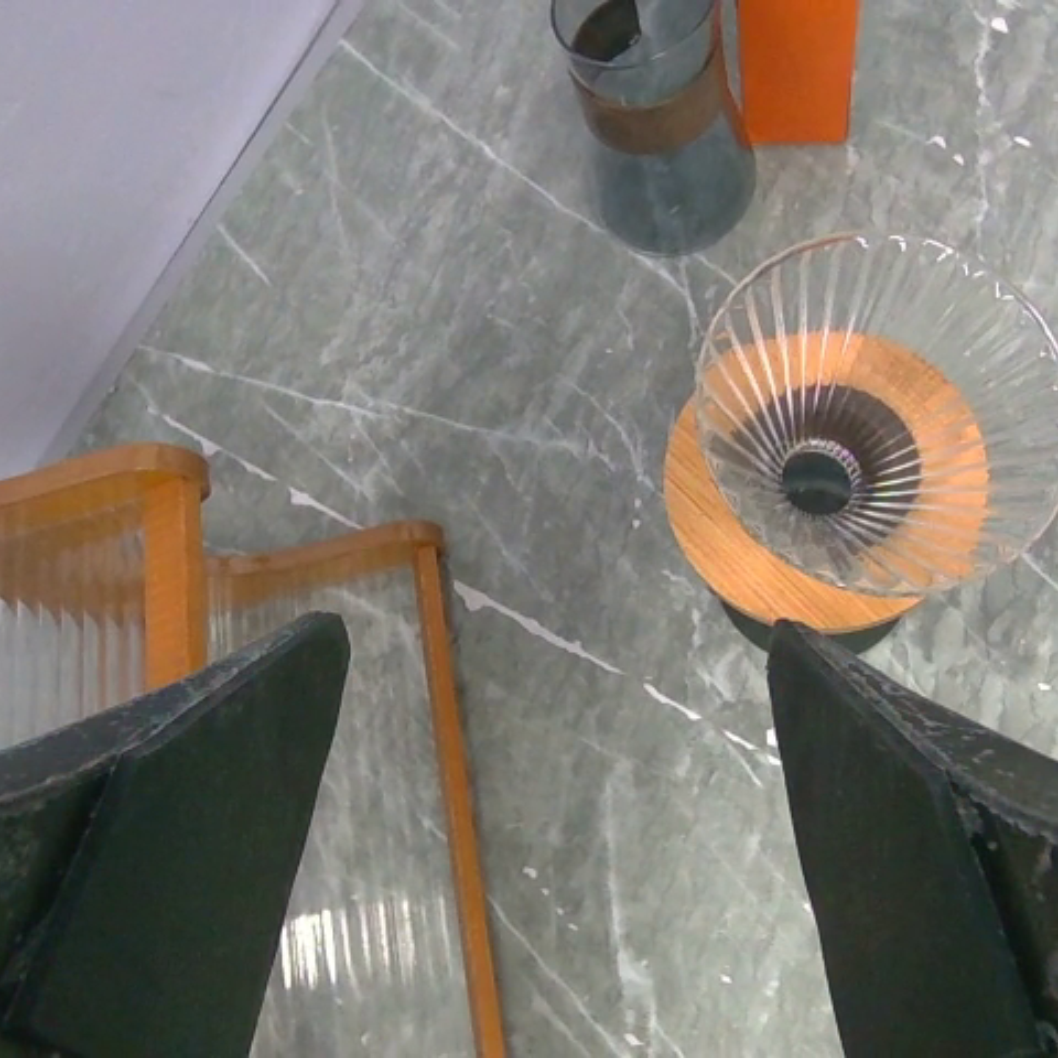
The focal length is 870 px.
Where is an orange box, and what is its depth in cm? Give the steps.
Pixel: (794, 42)
Opposite edges: (741, 72), (851, 72)
Span in the image = 851 − 741 = 110 px
Real span ≈ 5.3 cm
Distance = focal length × real span / span in the image = 870 × 5.3 / 110 = 41.9 cm
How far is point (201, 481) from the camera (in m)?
0.320
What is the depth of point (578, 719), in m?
0.416
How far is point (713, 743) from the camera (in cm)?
39.9
